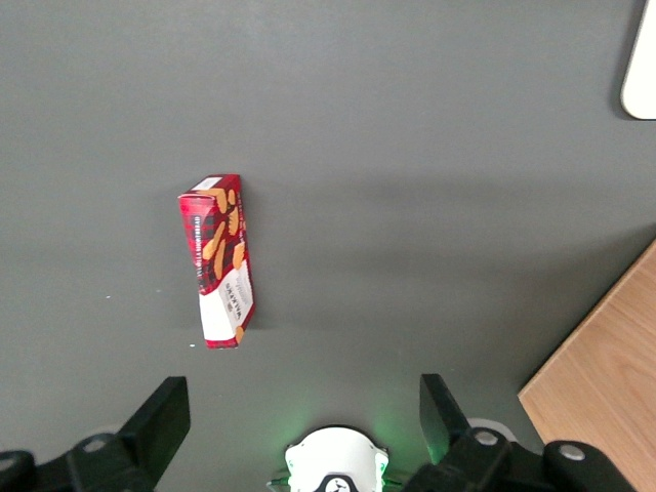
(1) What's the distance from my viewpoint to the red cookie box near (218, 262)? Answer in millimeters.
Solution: 506
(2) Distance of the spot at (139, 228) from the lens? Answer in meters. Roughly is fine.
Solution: 0.57
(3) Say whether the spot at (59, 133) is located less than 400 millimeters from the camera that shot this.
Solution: no
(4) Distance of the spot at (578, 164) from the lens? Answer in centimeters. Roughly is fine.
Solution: 52
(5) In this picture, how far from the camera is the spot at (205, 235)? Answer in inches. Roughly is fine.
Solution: 18
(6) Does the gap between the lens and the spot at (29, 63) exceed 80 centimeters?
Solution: no
